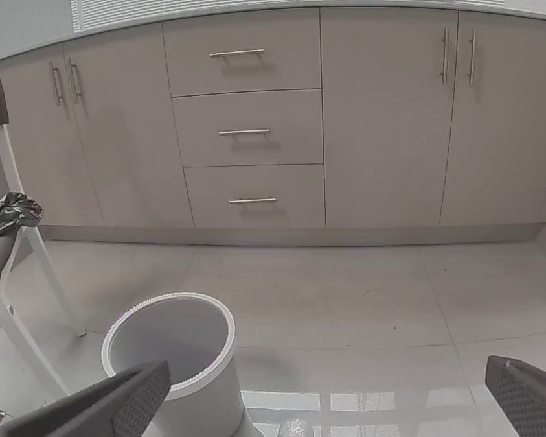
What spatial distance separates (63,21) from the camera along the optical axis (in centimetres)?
134.0

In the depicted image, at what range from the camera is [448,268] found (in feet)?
3.29

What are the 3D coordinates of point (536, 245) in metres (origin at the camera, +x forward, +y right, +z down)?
(1.023, 0.980, 0.115)

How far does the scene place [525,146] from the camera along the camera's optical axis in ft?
2.75

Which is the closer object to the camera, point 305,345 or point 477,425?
point 477,425

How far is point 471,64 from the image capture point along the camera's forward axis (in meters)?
0.76

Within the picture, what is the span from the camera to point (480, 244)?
1.08 metres

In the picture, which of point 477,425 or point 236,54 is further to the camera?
point 236,54

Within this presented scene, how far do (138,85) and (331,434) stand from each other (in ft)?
3.41

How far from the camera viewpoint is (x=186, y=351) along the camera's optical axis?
2.303 feet

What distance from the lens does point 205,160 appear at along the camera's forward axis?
103.9cm

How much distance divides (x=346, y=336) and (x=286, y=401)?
23.2 centimetres

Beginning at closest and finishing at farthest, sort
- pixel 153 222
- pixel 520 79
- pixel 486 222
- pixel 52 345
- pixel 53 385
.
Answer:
pixel 53 385, pixel 520 79, pixel 52 345, pixel 486 222, pixel 153 222

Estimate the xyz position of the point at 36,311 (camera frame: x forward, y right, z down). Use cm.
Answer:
(99.4, -79.1, 31.1)

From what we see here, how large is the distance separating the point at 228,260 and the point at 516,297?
3.096ft

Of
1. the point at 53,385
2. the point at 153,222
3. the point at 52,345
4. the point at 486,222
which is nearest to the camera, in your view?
the point at 53,385

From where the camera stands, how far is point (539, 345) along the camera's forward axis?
667mm

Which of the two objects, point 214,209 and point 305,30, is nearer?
point 305,30

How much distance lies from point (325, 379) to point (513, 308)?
1.892 feet

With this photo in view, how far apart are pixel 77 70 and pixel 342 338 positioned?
1.13 m

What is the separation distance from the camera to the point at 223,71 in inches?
35.32

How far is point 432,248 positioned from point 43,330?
1.31 metres

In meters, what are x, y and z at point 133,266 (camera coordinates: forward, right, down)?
(1.186, -0.505, 0.175)
